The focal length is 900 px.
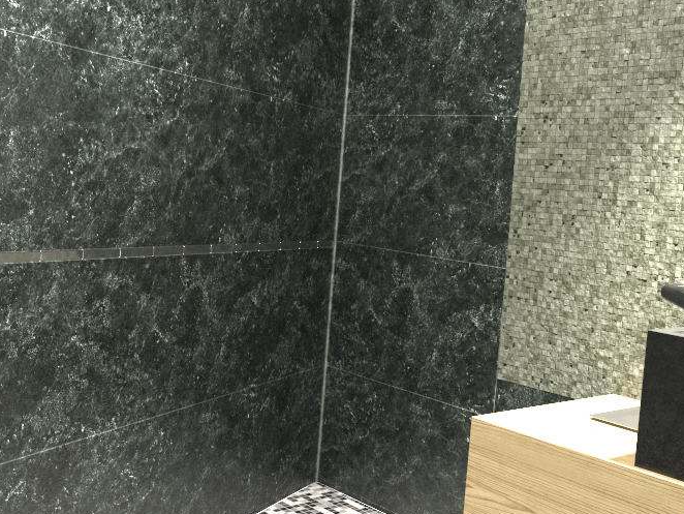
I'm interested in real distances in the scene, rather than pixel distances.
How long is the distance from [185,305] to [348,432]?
1.12 m

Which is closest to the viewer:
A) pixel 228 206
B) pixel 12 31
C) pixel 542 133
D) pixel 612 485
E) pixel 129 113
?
pixel 612 485

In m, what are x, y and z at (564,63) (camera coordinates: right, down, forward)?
(0.75, -0.66, 3.00)

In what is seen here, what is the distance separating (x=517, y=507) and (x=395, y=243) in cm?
160

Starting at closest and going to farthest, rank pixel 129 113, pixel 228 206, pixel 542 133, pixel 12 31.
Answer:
pixel 12 31, pixel 129 113, pixel 542 133, pixel 228 206

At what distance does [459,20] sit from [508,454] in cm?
180

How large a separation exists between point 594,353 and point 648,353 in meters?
0.89

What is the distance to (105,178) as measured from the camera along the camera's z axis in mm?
2779

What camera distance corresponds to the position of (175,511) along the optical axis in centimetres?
324

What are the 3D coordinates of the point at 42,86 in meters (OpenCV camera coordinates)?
(-0.76, -0.44, 2.54)

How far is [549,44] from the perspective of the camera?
10.0ft

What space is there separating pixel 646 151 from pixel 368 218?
4.66 feet

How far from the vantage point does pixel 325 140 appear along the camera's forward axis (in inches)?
153

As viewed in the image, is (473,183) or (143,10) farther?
(473,183)

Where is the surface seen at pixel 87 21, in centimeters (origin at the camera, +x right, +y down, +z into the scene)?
(-68, -64, 265)

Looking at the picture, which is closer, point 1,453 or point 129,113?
point 1,453

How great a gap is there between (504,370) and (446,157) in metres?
0.86

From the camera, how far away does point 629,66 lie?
2775 millimetres

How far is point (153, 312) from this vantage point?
3026 mm

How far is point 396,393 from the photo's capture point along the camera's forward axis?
3.70 metres

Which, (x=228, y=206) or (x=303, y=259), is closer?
(x=228, y=206)

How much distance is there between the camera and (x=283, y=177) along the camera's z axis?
11.9ft

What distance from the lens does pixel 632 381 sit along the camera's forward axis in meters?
2.75
